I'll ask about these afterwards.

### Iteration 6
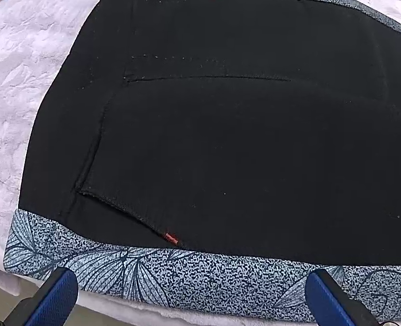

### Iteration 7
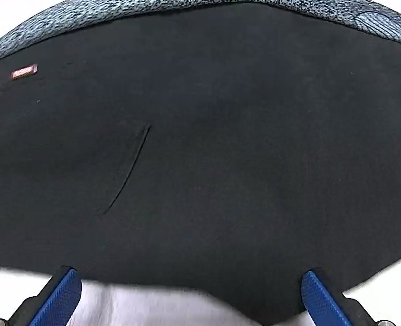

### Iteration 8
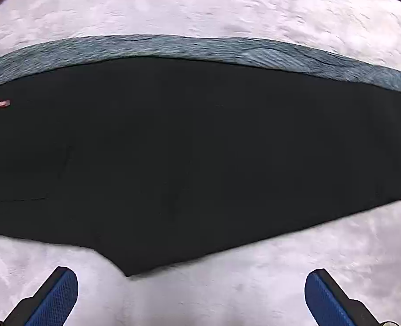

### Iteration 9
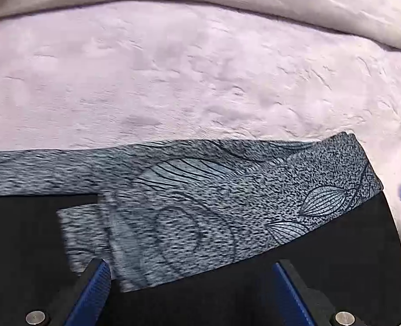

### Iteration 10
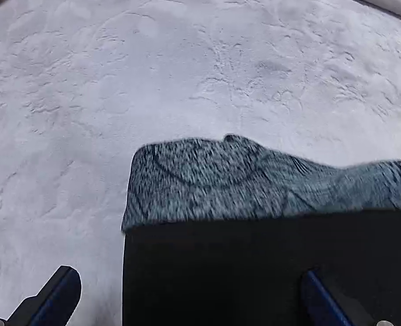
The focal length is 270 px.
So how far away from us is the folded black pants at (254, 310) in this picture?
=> ~9.4 cm
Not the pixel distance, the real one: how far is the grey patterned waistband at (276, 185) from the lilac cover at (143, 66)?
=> ~13.9 cm
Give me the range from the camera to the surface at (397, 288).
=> ~10.7 cm
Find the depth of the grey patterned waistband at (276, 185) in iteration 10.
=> ~11.4 cm
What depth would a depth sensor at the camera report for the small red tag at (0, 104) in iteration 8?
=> ~21.3 cm
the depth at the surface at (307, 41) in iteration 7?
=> ~13.8 cm
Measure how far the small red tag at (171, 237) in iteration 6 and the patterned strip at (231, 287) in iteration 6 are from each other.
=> ~5.1 cm
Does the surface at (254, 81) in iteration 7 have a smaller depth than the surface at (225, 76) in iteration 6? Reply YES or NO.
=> YES
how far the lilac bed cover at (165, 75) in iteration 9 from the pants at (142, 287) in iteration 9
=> ~14.9 cm
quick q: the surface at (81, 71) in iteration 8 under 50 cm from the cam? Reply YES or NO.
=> YES
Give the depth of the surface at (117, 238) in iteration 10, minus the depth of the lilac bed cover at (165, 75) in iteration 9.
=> -4.1 cm
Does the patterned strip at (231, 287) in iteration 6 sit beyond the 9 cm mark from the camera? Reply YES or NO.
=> YES
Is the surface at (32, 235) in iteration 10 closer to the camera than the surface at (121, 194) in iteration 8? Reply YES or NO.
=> YES
